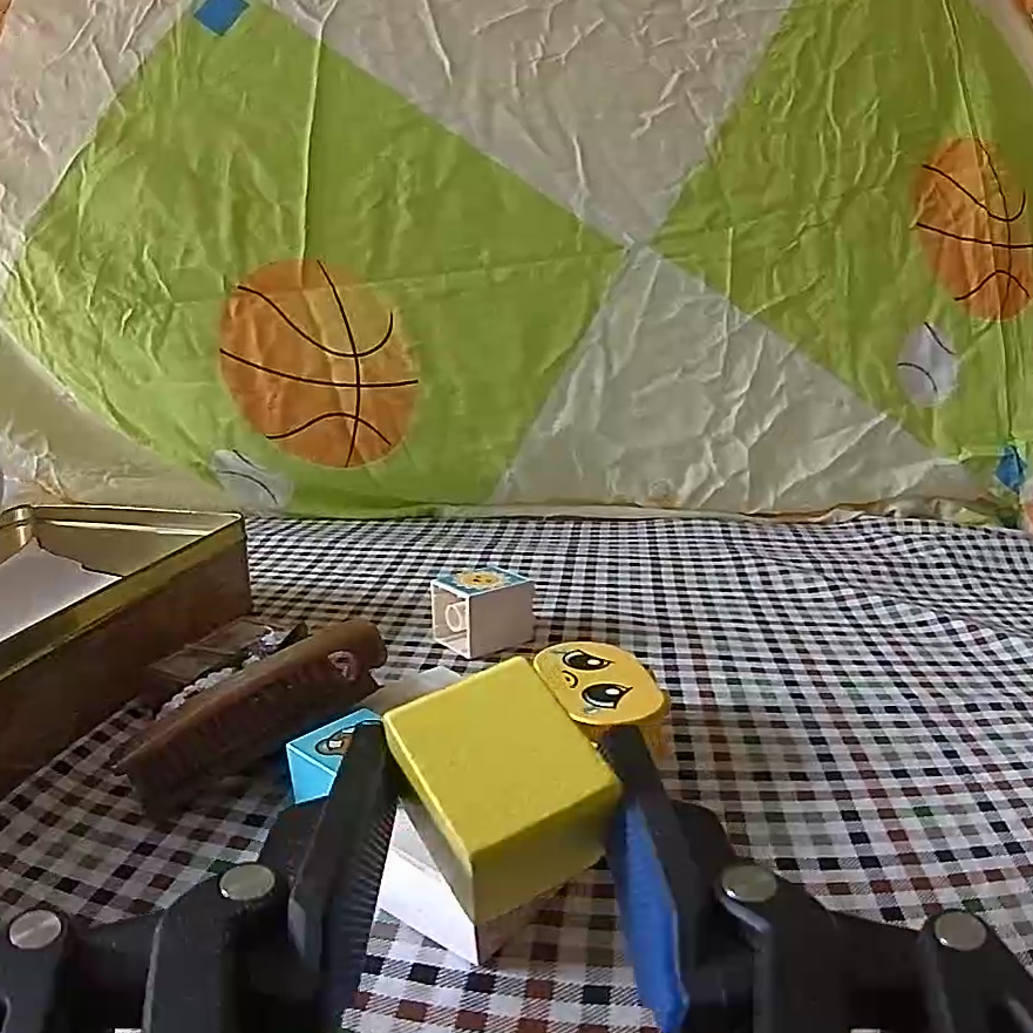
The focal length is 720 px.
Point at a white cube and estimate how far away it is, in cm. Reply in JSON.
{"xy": [480, 605], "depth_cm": 32.7}
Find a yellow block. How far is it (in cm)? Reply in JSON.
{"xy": [512, 786], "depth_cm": 9.6}
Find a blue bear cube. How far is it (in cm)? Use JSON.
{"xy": [317, 754], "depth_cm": 19.5}
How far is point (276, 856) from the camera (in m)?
0.09
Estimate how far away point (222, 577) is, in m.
0.35
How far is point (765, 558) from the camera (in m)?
0.45
